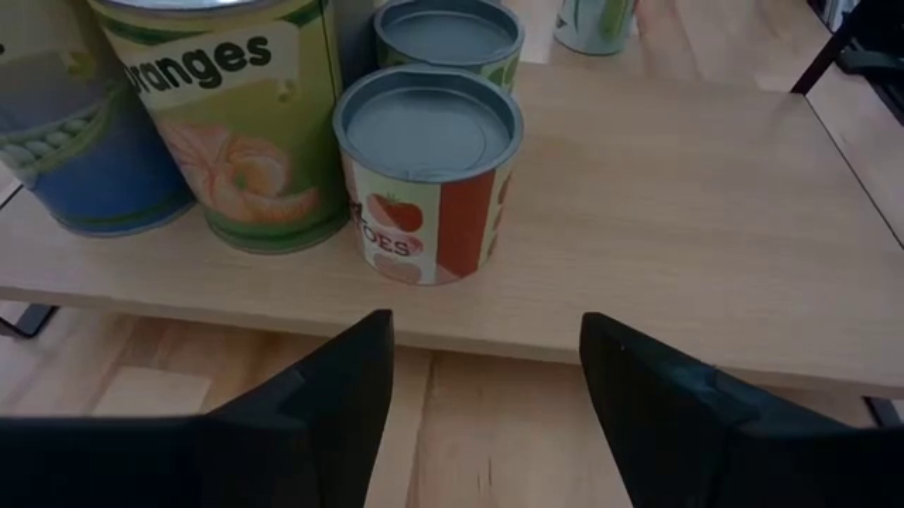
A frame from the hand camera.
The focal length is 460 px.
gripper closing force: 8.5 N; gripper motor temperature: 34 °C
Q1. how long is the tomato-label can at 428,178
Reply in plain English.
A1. I'd put the tomato-label can at 428,178 at 8.6cm.

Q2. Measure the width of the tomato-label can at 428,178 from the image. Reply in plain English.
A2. 5.9cm

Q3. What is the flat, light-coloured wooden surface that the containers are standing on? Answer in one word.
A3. Shelf

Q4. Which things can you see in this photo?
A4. I can see several cans, including one labelled oranges and one with tomatoes on it, on a pale wooden board above a wooden floor, along with two black gripper fingers.

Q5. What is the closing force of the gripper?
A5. The gripper's closing force is 8.5 N.

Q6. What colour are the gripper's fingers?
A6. The gripper's fingers are black.

